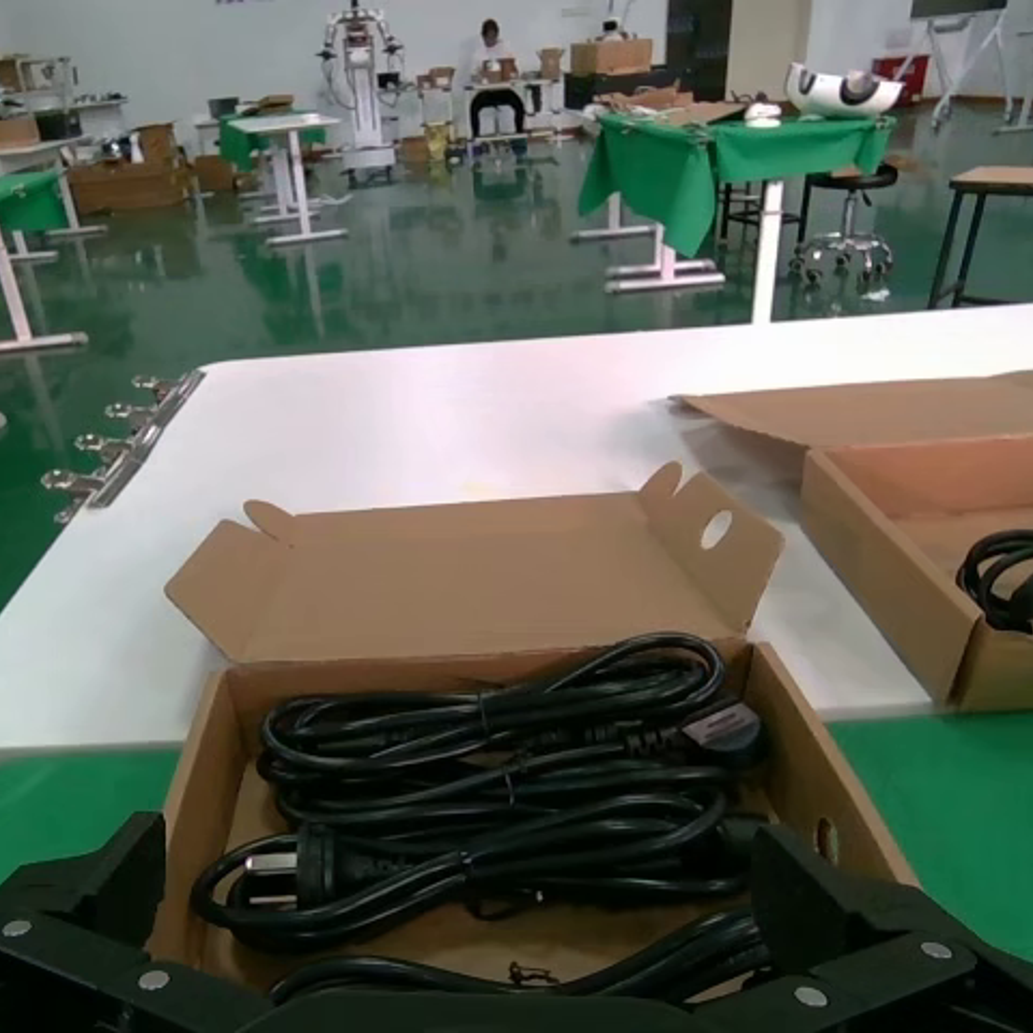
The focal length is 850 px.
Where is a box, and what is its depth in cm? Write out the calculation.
Pixel: (612, 54)
Opposite edges: (571, 57), (653, 57)
Span in the image = 653 − 571 = 82 px
Real span ≈ 50.3 cm
Distance = focal length × real span / span in the image = 850 × 50.3 / 82 = 521.4 cm
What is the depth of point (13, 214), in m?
3.63
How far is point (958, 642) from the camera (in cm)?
36.9
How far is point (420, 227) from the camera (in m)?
5.90
